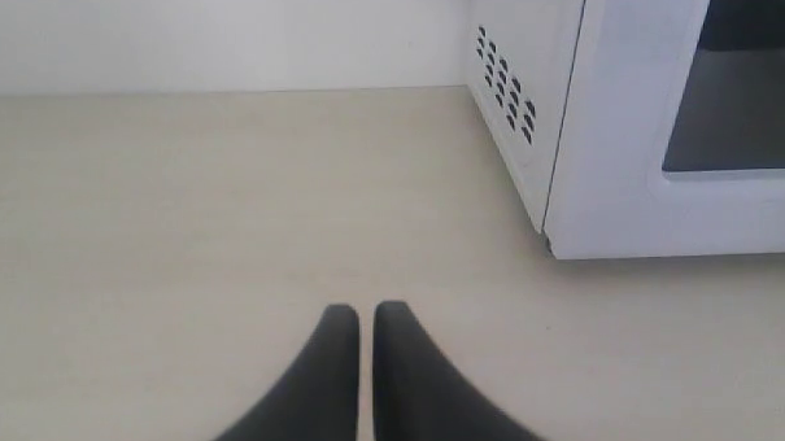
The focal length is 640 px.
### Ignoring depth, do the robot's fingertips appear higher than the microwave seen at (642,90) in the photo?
No.

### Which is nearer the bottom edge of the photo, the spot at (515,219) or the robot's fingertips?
The robot's fingertips are nearer the bottom of the photo than the spot at (515,219).

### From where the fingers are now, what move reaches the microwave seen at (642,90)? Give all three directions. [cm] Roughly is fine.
14 centimeters to the right, 1 centimeter up and 24 centimeters forward in the gripper frame.

